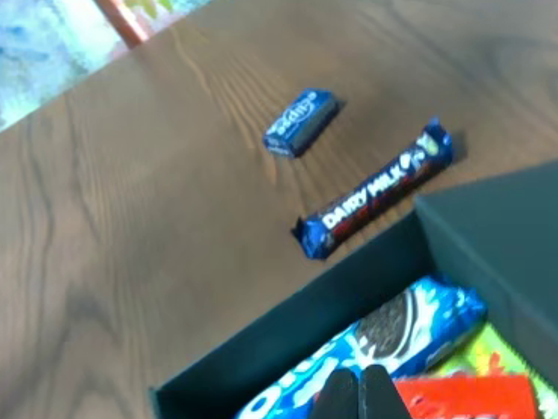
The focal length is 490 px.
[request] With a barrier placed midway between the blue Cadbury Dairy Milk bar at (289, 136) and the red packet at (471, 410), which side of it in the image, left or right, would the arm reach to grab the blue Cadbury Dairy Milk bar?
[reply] left
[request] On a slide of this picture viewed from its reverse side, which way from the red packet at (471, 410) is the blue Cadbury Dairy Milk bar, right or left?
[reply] right
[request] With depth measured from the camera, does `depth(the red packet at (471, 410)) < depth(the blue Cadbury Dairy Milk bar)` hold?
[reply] yes
